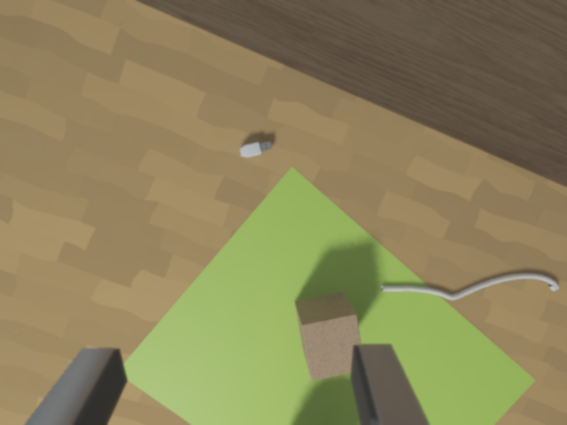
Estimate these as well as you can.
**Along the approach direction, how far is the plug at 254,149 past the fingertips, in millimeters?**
291 millimeters

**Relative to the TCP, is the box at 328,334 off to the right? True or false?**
True

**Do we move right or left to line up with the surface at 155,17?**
Left

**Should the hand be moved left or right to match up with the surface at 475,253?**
Right

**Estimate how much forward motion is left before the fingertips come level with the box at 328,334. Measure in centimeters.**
20 centimeters

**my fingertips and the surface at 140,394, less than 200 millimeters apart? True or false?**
False

